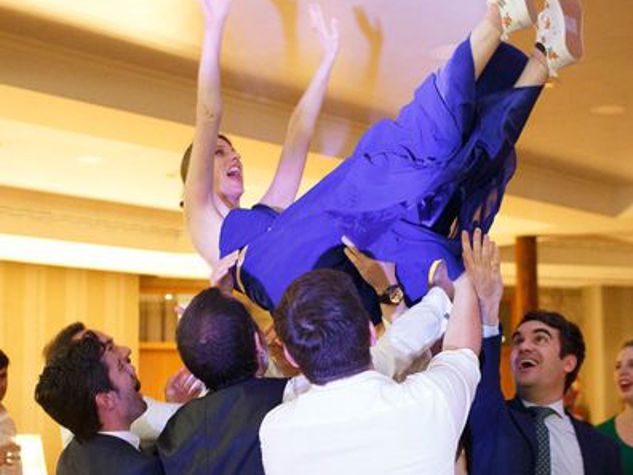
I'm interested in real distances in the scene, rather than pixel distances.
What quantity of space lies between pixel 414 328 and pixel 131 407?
31.1 inches

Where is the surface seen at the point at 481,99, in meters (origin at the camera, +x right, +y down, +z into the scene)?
(0.38, -0.31, 2.60)

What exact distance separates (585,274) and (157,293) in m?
4.90

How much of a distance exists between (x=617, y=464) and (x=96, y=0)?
127 inches

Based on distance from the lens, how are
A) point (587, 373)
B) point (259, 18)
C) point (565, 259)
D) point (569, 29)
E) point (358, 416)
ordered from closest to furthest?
point (358, 416)
point (569, 29)
point (259, 18)
point (565, 259)
point (587, 373)

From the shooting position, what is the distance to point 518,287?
400 inches

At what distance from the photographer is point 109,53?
230 inches

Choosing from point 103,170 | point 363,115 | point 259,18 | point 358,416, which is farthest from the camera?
point 103,170

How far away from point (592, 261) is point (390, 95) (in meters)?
6.26

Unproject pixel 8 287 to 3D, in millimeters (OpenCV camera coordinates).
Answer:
(-3081, 497, 11350)

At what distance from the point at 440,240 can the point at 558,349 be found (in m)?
0.73

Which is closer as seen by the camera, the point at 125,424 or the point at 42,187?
the point at 125,424

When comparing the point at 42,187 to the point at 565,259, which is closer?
the point at 42,187

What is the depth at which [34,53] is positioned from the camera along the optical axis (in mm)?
5569

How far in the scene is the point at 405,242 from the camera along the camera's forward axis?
2.57 meters

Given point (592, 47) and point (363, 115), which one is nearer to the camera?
point (592, 47)

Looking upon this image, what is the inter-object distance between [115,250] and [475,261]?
836cm

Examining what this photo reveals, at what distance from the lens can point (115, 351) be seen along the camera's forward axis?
9.01ft

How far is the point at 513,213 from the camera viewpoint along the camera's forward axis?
359 inches

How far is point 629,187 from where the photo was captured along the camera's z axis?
9.33 metres

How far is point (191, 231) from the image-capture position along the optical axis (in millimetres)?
3092

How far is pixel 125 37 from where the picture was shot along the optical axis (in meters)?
5.65

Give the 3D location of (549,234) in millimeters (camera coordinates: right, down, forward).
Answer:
(2090, -28, 10197)
